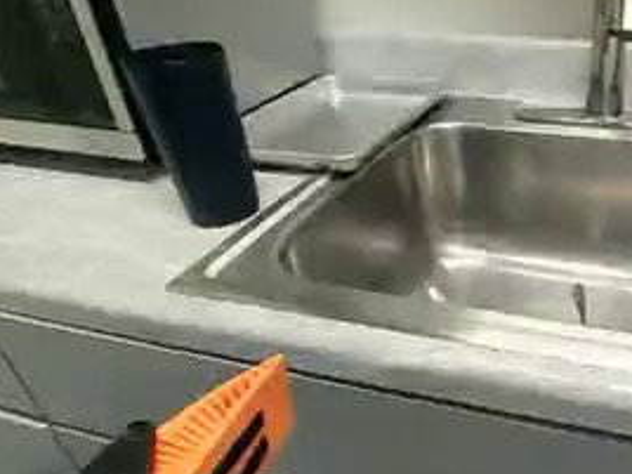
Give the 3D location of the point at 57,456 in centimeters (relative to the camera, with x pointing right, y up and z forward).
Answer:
(-28.3, -25.6, 78.0)

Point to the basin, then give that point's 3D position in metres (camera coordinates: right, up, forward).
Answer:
(545, 208), at (0.329, 0.041, 0.780)

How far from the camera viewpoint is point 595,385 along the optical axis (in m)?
0.340

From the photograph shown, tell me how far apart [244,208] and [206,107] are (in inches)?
4.30

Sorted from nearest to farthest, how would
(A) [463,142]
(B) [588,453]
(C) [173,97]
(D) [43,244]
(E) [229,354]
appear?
(B) [588,453], (E) [229,354], (C) [173,97], (D) [43,244], (A) [463,142]

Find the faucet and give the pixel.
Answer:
[616, 43]

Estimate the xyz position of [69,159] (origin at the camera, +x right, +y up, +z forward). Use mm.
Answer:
(-301, 99, 874)

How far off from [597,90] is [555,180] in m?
0.141

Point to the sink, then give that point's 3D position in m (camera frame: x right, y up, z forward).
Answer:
[562,343], at (0.172, -0.078, 0.376)

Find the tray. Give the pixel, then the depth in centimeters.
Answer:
(340,121), 83.8 centimeters

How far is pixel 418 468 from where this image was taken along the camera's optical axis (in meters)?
0.465

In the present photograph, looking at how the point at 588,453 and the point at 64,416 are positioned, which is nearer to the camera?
the point at 588,453

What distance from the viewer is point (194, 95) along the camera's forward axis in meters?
0.570

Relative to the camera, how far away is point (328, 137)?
78.2 cm

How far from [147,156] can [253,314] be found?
1.071 ft

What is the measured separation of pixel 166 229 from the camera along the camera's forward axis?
0.649m

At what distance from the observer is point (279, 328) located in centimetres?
47.0

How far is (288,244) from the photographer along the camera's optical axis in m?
0.584

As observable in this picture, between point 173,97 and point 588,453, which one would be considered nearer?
point 588,453

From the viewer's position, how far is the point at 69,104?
765 mm

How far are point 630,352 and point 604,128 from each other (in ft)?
1.475

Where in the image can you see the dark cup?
(196,142)
